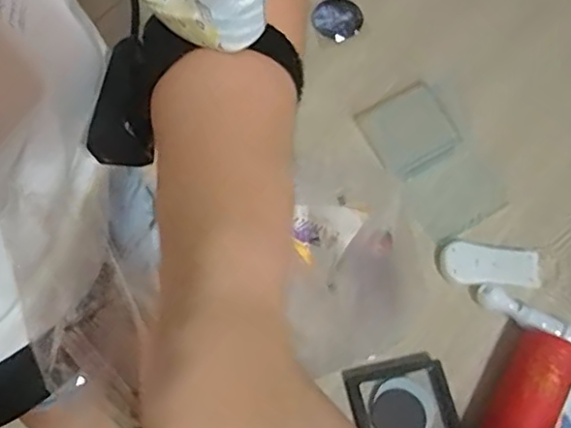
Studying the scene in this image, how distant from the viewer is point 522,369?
57.8cm

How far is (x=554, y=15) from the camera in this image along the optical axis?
2.626 feet

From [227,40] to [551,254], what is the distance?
53.0 centimetres

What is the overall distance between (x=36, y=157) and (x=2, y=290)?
9.2 centimetres

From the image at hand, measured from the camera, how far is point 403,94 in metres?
0.704

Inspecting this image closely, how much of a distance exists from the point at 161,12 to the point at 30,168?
87 millimetres

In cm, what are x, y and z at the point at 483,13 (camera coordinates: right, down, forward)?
(25.7, -26.5, 83.4)

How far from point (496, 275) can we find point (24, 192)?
1.651ft

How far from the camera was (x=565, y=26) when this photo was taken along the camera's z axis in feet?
2.615

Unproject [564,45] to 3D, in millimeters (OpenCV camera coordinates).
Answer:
(345, -210, 800)

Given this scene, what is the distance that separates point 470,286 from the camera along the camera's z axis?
0.631m

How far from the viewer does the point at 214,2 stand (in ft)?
0.770

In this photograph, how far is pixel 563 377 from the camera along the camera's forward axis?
56.5 cm

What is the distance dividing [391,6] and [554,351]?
525 millimetres

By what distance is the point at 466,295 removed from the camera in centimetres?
63.3

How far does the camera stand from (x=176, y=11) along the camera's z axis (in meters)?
0.249

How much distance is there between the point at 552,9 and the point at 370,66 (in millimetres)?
264

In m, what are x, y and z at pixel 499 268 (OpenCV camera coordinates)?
(0.213, 0.056, 0.635)
